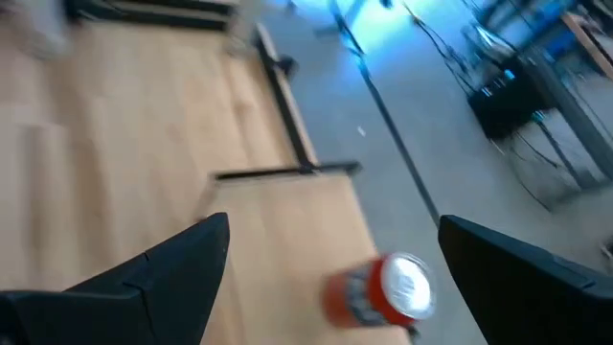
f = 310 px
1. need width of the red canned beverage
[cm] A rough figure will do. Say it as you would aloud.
Five centimetres.
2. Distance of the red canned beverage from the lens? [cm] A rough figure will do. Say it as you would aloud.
Twenty-six centimetres.
